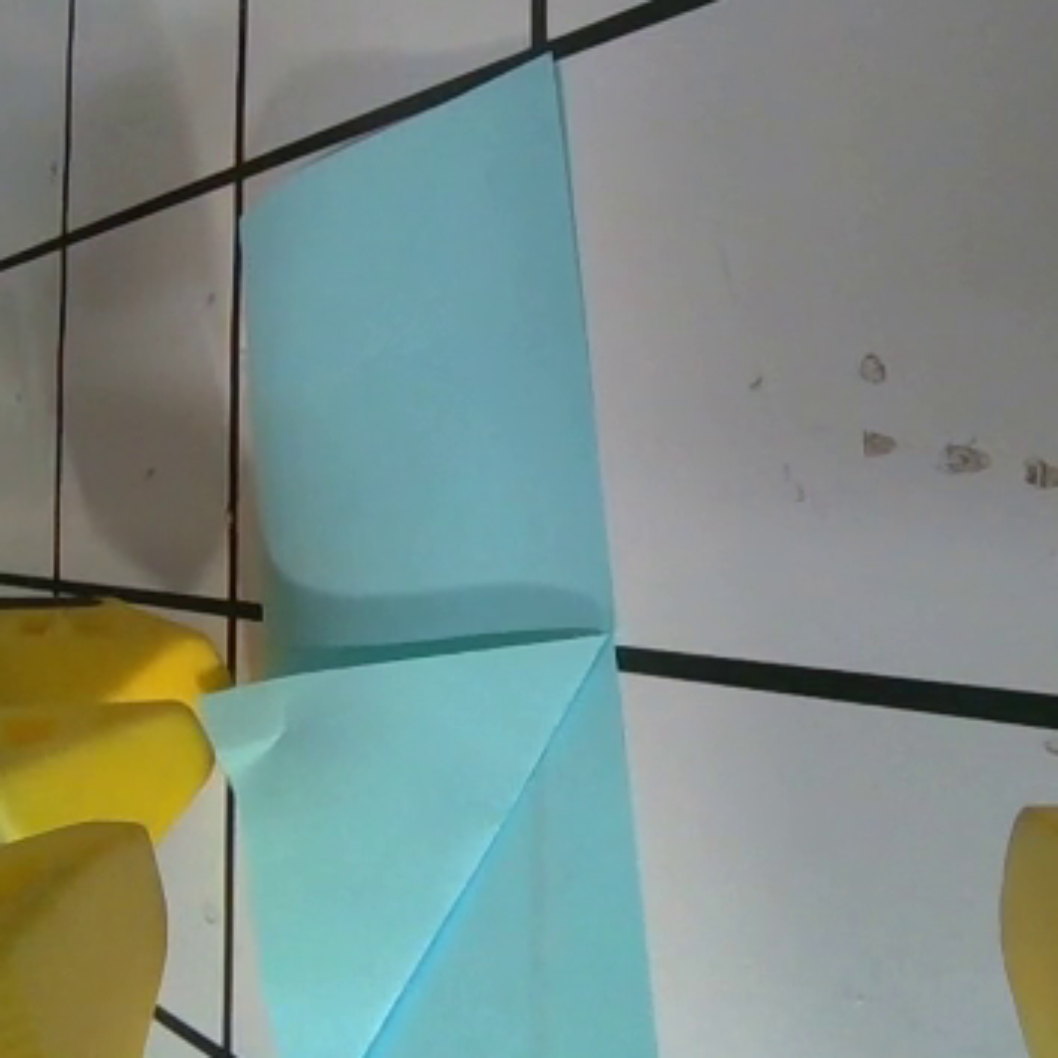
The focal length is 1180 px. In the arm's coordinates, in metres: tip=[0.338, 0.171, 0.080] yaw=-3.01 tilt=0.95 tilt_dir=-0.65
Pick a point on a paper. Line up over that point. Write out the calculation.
Paper: at (425, 772)
Going straight down, the gripper lands at: (983, 781)
Offset right in the picture: about -0.107 m
Offset up in the picture: about -0.008 m
Picture right, in the arm's axes = (cos(yaw), sin(yaw)) = (cos(-3.01), sin(-3.01)) = (-0.991, -0.131)
Picture up, in the arm's axes = (-sin(yaw), cos(yaw)) = (0.131, -0.991)
Move = offset right * picture right + offset up * picture up = -0.107 * (-0.991, -0.131) + (-0.008) * (0.131, -0.991) = (0.105, 0.022) m
New position = tip + move = (0.338, 0.171) + (0.105, 0.022) = (0.443, 0.193) m
Length of the move = sqrt(0.105^2 + 0.022^2) = 0.107 m
Lined up already (within 0.02 m)? 0.107 >= 0.02, so no
